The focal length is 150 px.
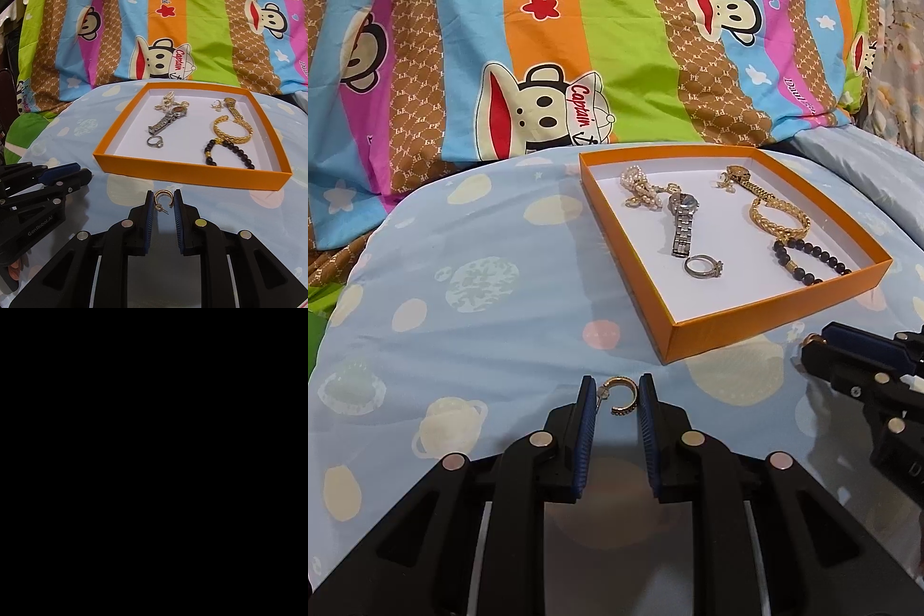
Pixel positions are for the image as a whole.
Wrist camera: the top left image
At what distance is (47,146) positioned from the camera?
0.748 ft

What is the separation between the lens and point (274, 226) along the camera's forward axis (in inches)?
3.56

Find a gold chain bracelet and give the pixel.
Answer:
(232, 132)

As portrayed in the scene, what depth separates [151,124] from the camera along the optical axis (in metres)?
0.222

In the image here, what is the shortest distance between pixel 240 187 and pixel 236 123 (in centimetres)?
11.9

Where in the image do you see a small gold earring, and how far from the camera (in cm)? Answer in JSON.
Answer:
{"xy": [217, 106], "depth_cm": 23.4}

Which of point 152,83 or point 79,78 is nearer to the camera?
point 152,83

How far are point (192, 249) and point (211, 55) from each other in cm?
49.9

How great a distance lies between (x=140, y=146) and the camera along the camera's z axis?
19.0cm

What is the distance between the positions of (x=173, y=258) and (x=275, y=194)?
0.123m

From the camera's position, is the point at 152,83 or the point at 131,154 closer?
the point at 131,154

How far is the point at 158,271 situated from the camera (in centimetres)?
8.8

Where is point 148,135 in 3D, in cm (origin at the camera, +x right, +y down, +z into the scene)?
(-0.8, -2.6, 20.3)

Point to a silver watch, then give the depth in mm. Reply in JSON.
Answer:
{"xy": [167, 121], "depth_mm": 209}

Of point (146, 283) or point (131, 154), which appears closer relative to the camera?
point (146, 283)

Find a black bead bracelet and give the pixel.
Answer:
[230,153]

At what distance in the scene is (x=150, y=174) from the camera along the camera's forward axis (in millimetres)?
144

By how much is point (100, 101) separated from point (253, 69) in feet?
1.437

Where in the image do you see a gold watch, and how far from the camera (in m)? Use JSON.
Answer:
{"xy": [233, 108], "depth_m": 0.224}

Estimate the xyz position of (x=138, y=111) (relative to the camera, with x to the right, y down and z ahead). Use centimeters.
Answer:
(-2.8, -7.3, 24.6)

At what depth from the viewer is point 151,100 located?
0.274 meters

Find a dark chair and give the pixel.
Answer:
(0,78)

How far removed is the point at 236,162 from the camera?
15.1cm
